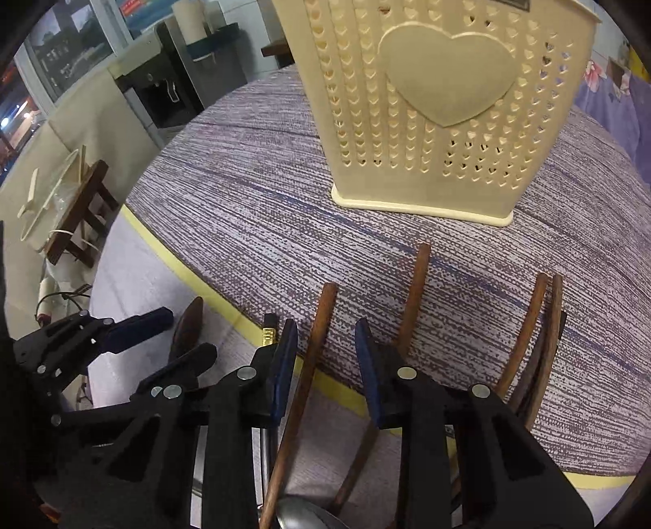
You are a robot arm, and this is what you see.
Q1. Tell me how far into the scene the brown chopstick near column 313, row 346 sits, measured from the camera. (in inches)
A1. I'd say 5.0 in.

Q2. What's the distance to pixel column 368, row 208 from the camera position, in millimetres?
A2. 163 mm from the camera.

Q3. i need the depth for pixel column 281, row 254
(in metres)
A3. It's 0.161 m away.

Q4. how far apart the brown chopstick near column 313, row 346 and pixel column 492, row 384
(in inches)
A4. Close to 4.0 in.

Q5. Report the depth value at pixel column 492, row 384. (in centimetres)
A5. Estimated at 10.0 cm.

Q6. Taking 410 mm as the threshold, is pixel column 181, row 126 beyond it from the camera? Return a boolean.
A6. True

